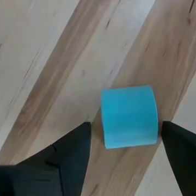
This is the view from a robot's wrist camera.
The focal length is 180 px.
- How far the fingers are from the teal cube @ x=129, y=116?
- 1.6 centimeters
